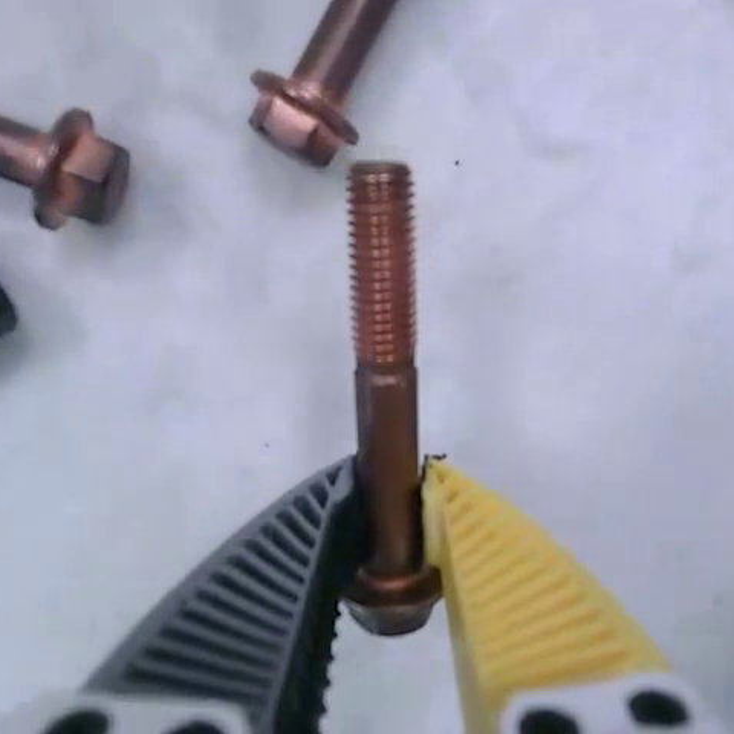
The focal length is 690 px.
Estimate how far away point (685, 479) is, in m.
0.184
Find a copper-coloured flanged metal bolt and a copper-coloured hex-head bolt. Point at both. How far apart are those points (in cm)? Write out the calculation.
Copper-coloured flanged metal bolt: at (74, 172), depth ≈ 12.1 cm
Copper-coloured hex-head bolt: at (393, 592), depth ≈ 12.1 cm
Difference in the image plane ≈ 9.2 cm
Depth difference = 12.1 - 12.1 = 0.0 cm
Total distance = sqrt(difference in the image plane^2 + depth difference^2) = sqrt(9.2^2 + 0.0^2) = 9.2 cm
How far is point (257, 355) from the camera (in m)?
0.150
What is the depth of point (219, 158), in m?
0.137
